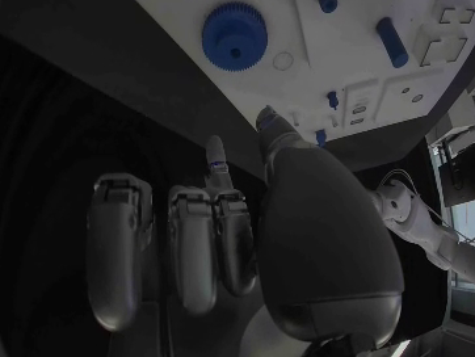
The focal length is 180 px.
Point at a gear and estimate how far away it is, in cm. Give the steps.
Pixel: (235, 33)
Edges: (234, 1), (234, 71)
Span in pixels = 71 - 1 = 70 px
True span: about 5.5 cm
Depth = focal length * true span / span in pixels = 180 * 5.5 / 70 = 14.1 cm
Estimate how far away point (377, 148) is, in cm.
47.4
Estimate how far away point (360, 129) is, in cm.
34.2
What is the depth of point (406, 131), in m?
0.38
